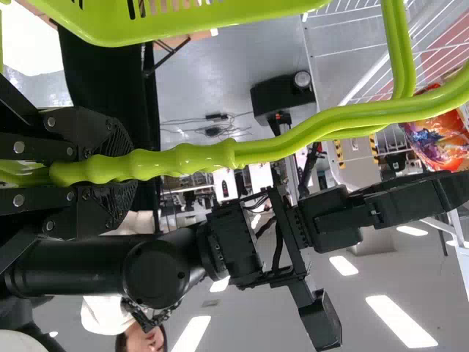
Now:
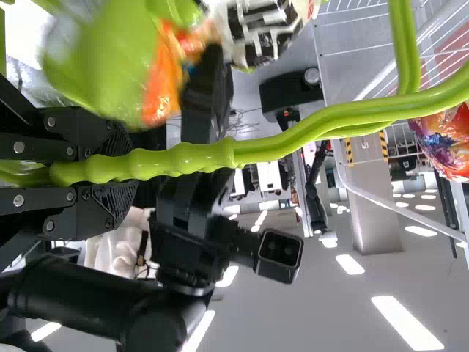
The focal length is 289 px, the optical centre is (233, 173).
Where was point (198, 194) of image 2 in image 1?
moved
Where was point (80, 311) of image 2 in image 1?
moved
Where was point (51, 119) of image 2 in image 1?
on the gripper
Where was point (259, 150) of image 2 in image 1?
moved
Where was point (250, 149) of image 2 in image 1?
moved
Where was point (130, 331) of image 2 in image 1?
moved
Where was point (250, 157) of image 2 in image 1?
moved
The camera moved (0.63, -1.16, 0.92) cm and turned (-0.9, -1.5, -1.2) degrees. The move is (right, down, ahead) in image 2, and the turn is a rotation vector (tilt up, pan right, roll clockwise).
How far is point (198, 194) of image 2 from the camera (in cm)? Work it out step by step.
Same point in image 1: it moved, so can't triangulate
Depth by eye ≈ 25.8 cm
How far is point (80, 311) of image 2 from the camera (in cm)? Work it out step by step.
Same point in image 1: it moved, so can't triangulate
Depth by eye ≈ 30.8 cm
